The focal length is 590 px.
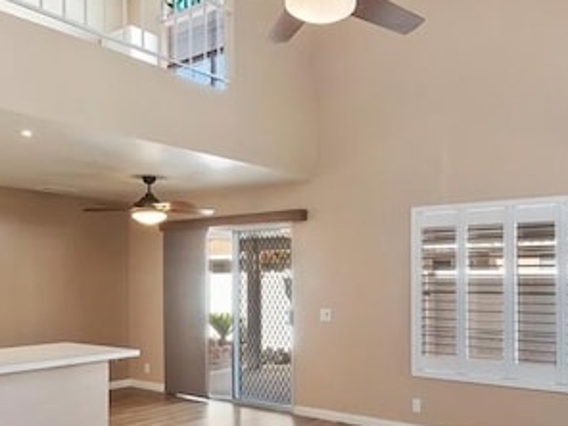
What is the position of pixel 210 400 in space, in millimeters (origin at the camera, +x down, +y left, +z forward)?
(2322, 908, 7065)

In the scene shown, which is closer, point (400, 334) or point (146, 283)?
point (400, 334)

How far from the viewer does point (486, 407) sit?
5.08 m

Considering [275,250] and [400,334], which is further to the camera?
[275,250]

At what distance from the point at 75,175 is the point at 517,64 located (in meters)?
4.32

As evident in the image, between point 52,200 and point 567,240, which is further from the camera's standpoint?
point 52,200

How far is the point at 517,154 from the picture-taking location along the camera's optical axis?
5.14m

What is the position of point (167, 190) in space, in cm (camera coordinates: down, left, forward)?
(-25, 143, 739)

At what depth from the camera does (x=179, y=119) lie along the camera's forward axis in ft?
15.8

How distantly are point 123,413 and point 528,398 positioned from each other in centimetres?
428

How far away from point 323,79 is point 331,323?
2.63 m

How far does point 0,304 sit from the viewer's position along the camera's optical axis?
271 inches

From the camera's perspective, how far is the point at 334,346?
20.2 feet

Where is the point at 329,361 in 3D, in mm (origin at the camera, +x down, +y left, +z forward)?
(1615, -491, 6172)

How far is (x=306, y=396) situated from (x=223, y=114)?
10.3 feet

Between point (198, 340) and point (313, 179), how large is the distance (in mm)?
2568

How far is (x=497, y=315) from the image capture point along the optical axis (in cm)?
511

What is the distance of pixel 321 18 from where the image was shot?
3037 millimetres

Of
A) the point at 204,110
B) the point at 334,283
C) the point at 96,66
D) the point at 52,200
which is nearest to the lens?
the point at 96,66

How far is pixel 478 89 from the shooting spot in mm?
5420

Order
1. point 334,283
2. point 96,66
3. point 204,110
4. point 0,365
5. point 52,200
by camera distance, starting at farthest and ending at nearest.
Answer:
1. point 52,200
2. point 334,283
3. point 204,110
4. point 96,66
5. point 0,365

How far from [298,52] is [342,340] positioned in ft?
10.1

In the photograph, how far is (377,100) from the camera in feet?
19.9
